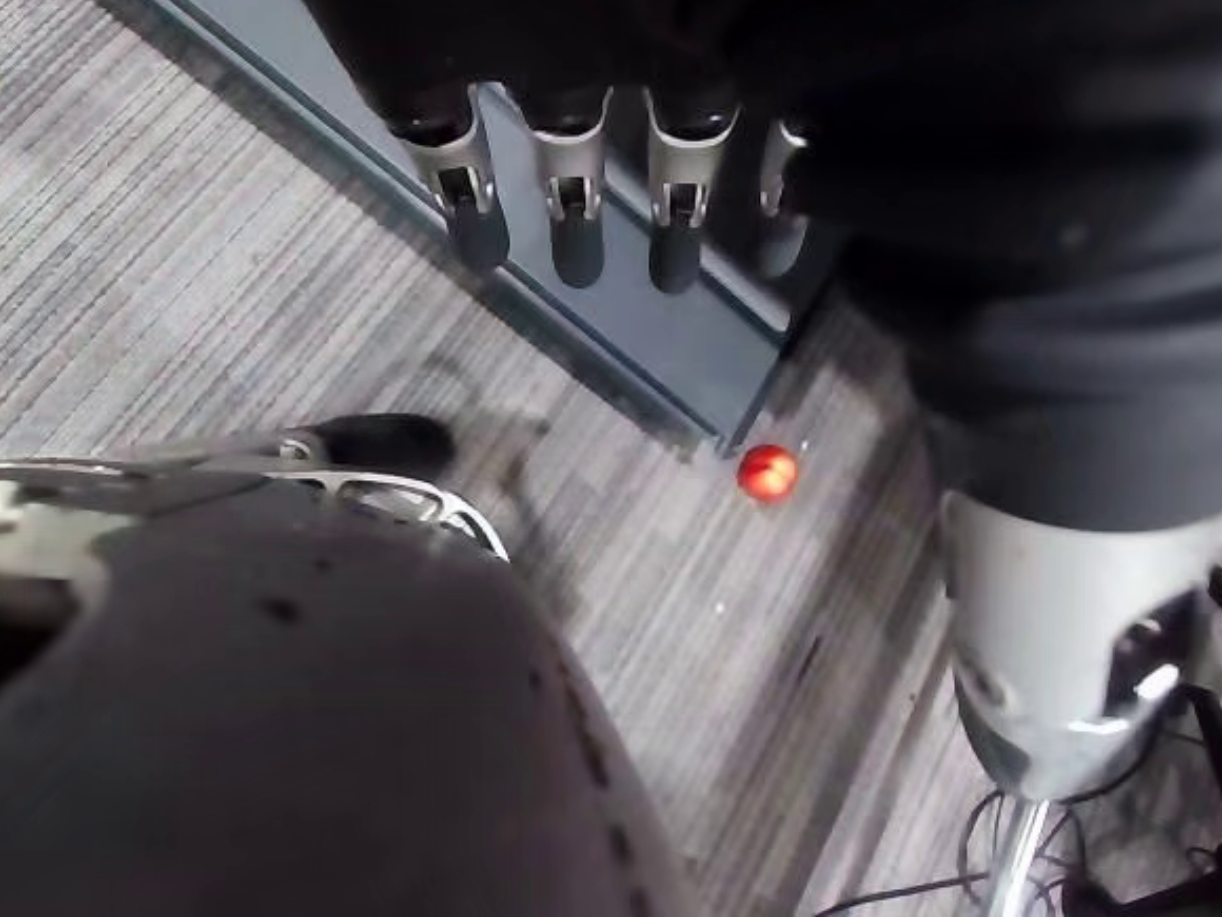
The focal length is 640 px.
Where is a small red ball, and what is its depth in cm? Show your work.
Position in the image: (767, 473)
Edges: (738, 473), (797, 473)
Size in the image = 797 - 738 = 59 px
Actual size ≈ 4.7 cm
Distance = focal length · actual size / size in the image = 640 · 4.7 / 59 = 51.0 cm
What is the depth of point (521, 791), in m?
0.07
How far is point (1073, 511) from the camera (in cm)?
7.3
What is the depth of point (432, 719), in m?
0.07
